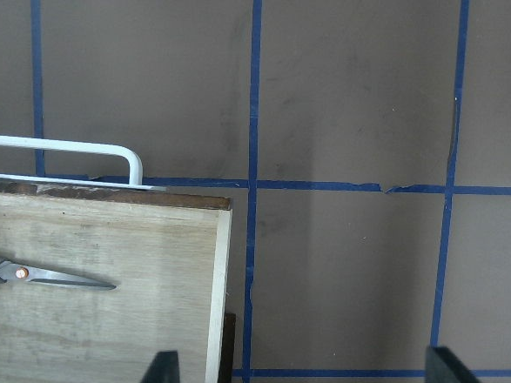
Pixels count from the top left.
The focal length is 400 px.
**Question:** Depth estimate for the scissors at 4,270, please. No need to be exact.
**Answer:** 343 millimeters

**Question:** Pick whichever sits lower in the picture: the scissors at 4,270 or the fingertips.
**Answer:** The fingertips

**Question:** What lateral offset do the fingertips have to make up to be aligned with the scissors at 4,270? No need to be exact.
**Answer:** Left by 239 millimeters

